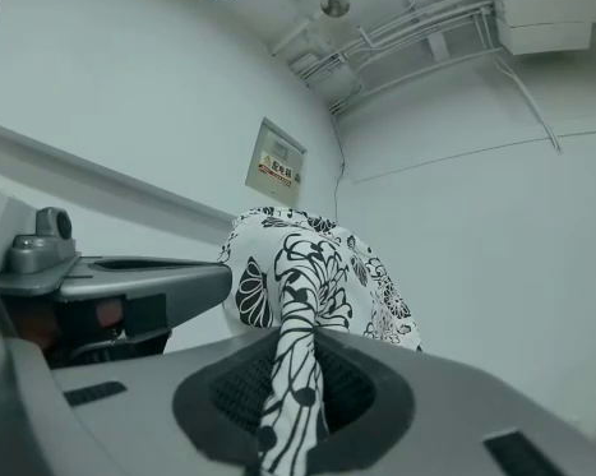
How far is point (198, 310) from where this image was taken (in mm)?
100

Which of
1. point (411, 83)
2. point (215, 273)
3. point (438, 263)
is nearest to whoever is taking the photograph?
point (215, 273)

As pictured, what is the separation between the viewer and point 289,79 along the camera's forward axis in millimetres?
1246

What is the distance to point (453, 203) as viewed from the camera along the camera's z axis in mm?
927

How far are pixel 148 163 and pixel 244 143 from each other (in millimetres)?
529

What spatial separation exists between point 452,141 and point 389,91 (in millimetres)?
750

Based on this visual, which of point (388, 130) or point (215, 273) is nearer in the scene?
point (215, 273)

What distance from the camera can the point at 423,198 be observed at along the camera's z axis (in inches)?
40.84

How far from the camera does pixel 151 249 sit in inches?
29.30

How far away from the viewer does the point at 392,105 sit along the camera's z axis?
4.143 feet

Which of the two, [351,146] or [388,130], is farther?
[351,146]

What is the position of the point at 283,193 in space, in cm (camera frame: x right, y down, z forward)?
(-9.1, -28.8, 121.9)

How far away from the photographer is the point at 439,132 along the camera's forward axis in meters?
0.994

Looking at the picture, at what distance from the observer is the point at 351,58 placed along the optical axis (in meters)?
1.139

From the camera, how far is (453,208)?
925 millimetres

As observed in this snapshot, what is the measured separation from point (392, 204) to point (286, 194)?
0.700 m

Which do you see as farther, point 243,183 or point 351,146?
point 351,146

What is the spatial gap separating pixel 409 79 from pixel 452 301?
165.8cm

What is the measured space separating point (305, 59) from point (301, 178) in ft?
3.176

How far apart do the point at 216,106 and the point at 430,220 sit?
139.2 centimetres

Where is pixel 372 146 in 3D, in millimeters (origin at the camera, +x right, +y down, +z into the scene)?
(579, -719, 1367)

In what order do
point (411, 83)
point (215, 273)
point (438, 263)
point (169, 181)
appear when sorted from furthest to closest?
1. point (411, 83)
2. point (438, 263)
3. point (169, 181)
4. point (215, 273)

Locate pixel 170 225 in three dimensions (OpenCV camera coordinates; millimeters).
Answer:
(-595, -58, 805)
